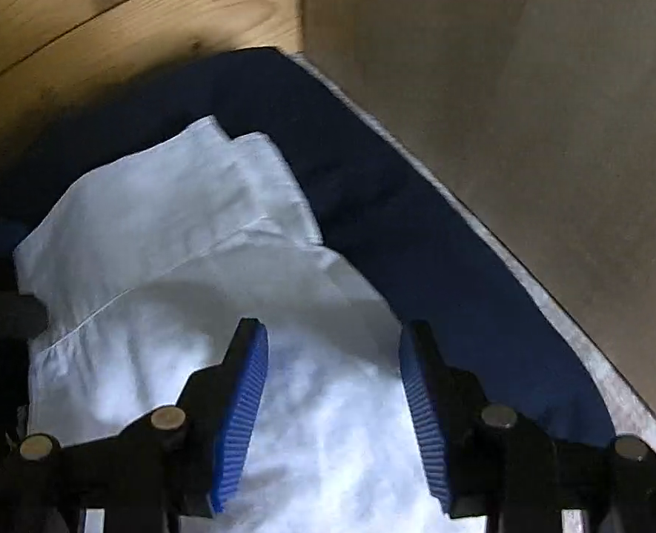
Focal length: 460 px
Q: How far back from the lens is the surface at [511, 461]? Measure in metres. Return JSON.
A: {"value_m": 0.067}
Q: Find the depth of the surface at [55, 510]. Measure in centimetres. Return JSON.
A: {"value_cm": 5.9}
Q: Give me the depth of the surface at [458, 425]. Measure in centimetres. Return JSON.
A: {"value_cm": 8.2}
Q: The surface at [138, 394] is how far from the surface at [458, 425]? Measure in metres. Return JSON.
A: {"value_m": 0.110}
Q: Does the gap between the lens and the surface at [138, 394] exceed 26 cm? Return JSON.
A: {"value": false}
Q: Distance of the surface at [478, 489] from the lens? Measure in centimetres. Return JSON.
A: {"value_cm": 6.8}
